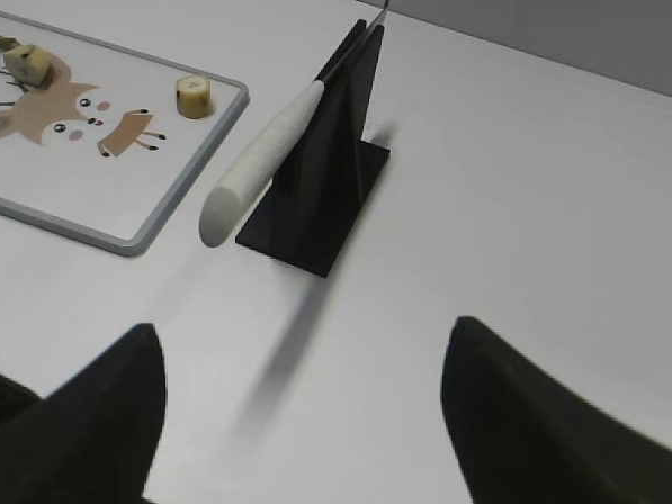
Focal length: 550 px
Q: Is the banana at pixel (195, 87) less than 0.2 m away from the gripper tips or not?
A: no
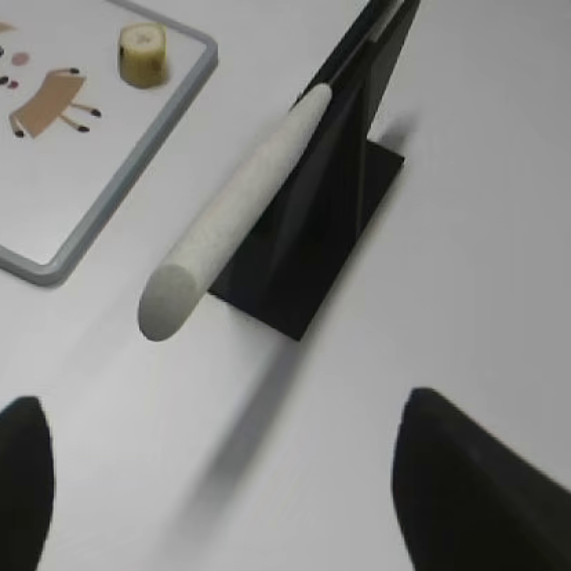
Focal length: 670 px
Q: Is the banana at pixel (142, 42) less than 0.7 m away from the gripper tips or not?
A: yes
